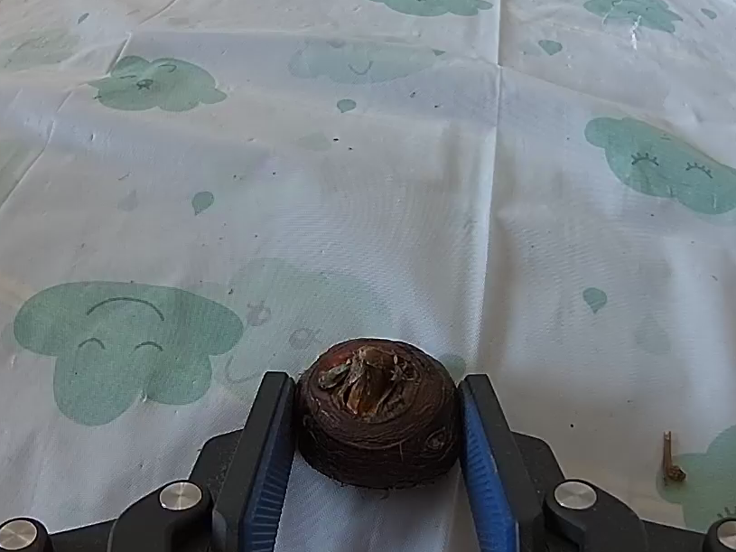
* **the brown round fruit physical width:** 32 mm
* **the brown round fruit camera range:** 106 mm
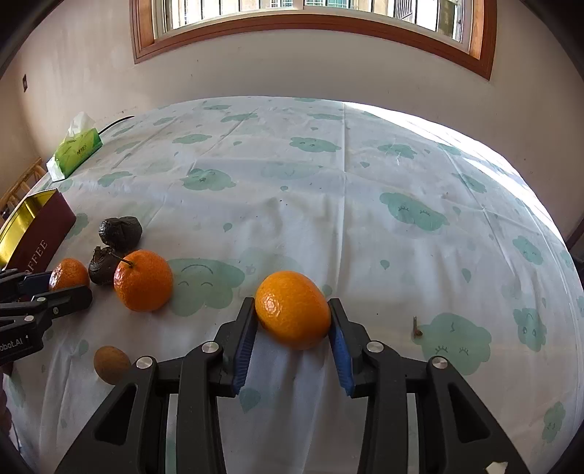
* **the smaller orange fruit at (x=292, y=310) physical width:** 39 mm
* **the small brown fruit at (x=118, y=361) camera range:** 84 mm
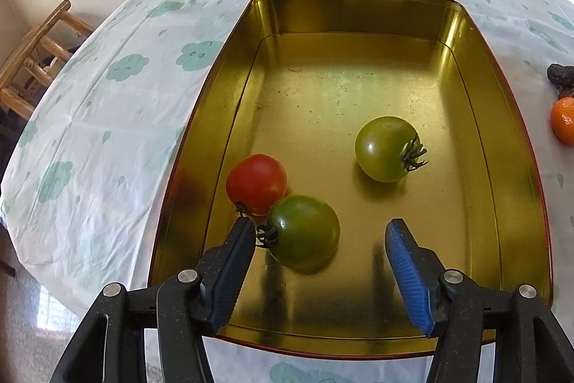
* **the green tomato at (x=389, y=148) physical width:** 35 mm
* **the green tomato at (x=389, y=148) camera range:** 136 mm
